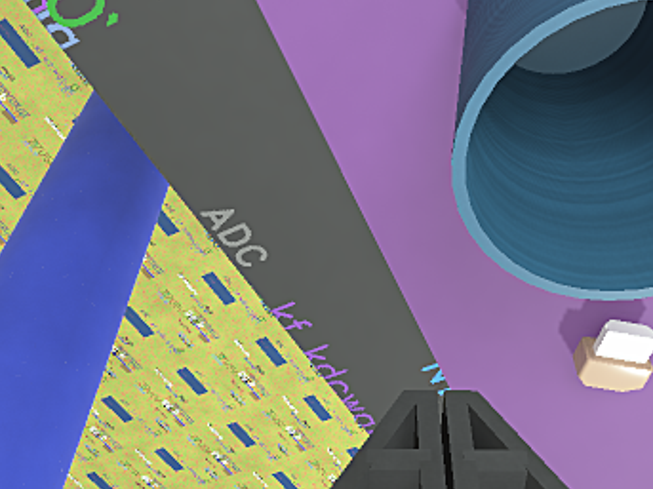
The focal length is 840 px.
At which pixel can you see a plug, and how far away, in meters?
(615, 356), 0.334 meters

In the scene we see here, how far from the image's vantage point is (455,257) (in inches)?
12.56

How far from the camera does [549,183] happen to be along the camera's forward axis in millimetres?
226

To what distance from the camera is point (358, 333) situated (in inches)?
13.74

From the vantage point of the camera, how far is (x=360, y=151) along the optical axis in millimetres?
291

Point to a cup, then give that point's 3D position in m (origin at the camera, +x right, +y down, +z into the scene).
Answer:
[629, 109], at (0.089, -0.040, 0.240)

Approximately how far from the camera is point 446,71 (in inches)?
10.60

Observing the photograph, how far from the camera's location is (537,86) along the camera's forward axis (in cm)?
25.8

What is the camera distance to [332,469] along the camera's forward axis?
182.0cm
